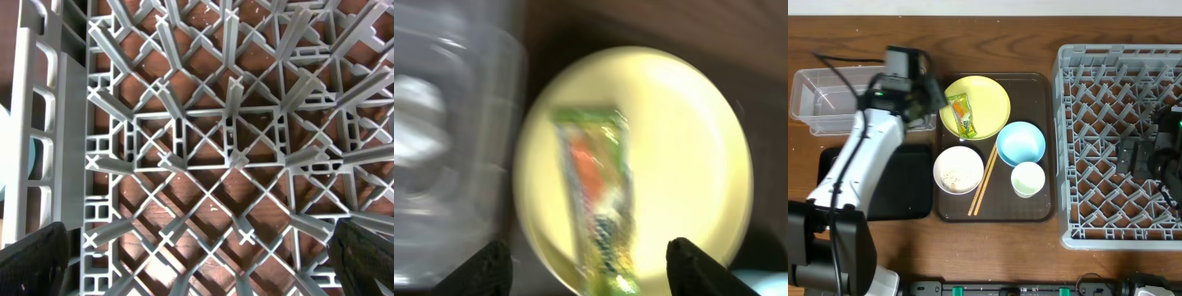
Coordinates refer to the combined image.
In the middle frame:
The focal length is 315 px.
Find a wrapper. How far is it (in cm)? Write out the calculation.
Location: (599, 210)
Edges: (572, 212), (631, 204)
Span in the image = sqrt((631 - 572)^2 + (212 - 204)^2) = 60 px
Physical span: about 4.4 cm
Distance = focal length * physical span / span in the image = 315 * 4.4 / 60 = 23.1 cm
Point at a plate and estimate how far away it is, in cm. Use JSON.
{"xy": [691, 162], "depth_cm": 25.8}
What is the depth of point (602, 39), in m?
0.24
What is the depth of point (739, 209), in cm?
25.1
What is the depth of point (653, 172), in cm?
24.9
